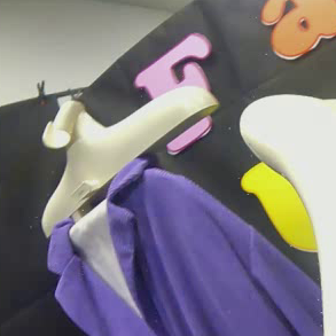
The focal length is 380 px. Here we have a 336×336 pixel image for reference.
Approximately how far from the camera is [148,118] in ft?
1.377

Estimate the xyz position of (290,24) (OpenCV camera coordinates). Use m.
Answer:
(0.262, -0.411, 0.847)

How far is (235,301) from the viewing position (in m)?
0.347

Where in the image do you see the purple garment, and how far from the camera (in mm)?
[196, 304], 369 mm

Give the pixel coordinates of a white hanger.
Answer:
(110, 144)

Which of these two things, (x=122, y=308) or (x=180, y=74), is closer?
(x=122, y=308)

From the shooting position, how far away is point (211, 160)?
100.7 centimetres

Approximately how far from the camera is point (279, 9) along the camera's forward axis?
2.834ft

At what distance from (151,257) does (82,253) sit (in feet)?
0.471

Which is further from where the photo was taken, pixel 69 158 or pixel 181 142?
pixel 181 142

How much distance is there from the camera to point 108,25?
2.774 metres

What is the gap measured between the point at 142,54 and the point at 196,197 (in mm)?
887

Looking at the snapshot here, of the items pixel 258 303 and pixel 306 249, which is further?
pixel 306 249

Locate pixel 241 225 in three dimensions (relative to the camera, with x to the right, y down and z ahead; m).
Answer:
(0.070, 0.063, 0.355)

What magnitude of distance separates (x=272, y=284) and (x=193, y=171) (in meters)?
0.725

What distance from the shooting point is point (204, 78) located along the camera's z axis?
3.266ft

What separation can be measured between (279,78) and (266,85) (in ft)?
0.124

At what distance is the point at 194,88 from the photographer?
1.267 ft

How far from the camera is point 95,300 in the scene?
461 millimetres
